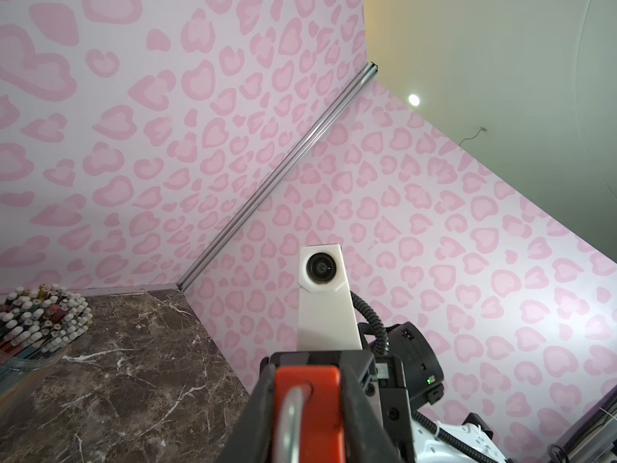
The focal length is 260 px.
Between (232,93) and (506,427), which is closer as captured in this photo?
(232,93)

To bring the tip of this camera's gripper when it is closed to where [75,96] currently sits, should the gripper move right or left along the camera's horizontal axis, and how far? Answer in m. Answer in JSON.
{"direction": "left", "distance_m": 0.336}

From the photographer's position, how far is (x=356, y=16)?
26.79 inches

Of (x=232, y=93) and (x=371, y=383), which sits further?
(x=232, y=93)

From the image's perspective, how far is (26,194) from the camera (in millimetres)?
402

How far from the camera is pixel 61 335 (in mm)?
304

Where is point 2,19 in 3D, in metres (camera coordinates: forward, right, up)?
(0.281, -0.339, 0.220)

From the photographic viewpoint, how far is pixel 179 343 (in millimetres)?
692

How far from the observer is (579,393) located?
64.4 cm

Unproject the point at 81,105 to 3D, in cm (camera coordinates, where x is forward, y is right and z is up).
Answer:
(38.3, -34.0, 17.7)

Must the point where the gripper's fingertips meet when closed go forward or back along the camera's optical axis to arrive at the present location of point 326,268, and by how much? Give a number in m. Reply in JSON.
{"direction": "forward", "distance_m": 0.102}

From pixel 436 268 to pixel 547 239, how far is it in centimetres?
29.3

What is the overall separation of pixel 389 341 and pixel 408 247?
57.6 centimetres

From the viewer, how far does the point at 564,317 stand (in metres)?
0.675

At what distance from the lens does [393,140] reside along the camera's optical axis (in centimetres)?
82.8

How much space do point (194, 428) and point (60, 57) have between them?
2.136 ft

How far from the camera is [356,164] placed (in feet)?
2.766

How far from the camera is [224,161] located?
678mm

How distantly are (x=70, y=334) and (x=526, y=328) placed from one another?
3.129 ft

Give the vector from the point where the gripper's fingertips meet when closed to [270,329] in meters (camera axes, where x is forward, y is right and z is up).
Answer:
(0.754, -0.123, -0.249)

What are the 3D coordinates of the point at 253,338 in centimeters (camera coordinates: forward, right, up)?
(85.6, -18.2, -33.1)

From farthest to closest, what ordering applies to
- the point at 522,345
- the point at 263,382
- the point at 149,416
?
the point at 522,345
the point at 149,416
the point at 263,382

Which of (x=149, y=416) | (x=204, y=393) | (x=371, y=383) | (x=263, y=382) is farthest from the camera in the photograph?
(x=204, y=393)

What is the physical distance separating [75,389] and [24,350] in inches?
8.53

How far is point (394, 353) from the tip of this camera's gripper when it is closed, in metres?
0.180

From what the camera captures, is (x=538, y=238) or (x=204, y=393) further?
(x=538, y=238)

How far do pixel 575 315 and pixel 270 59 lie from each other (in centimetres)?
95.3
